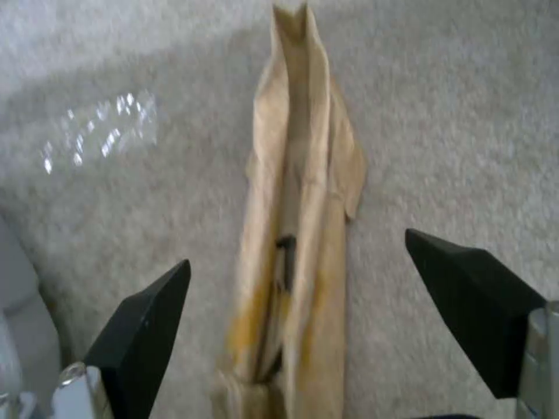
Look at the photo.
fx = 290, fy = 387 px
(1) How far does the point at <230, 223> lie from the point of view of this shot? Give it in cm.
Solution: 19.2 cm
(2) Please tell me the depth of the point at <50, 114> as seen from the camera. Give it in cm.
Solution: 24.5 cm
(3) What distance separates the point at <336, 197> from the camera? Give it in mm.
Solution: 154 mm
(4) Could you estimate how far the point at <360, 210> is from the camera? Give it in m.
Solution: 0.185 m
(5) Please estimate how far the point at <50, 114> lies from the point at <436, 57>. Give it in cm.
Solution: 32.1 cm
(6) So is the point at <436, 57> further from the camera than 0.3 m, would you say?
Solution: no
